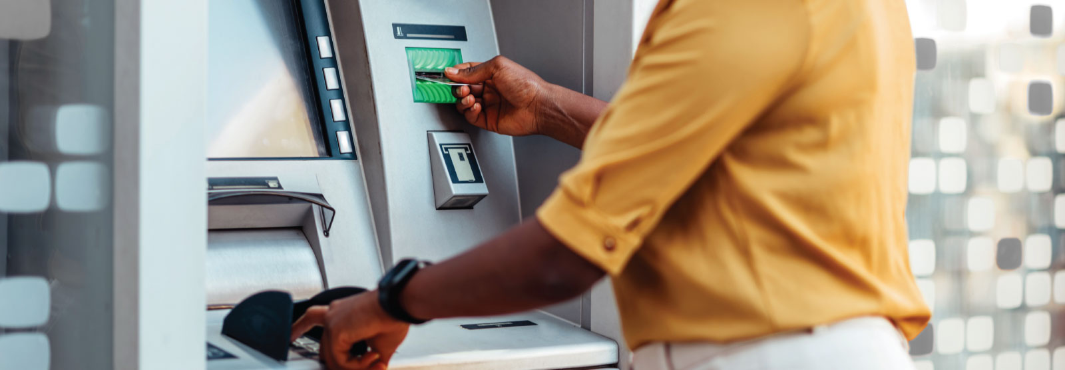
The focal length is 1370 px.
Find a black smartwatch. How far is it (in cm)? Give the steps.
Location: (397, 288)
Endpoints: (393, 317), (404, 259)
Size in pixels = √((404 − 393)² + (317 − 259)²) = 59 px
Actual size ≈ 5.5 cm
Distance from the camera = focal length × actual size / size in pixels = 1370 × 5.5 / 59 = 127.7 cm
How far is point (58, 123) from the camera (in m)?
1.327
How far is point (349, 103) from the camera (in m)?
1.809
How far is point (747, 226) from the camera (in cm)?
118.8
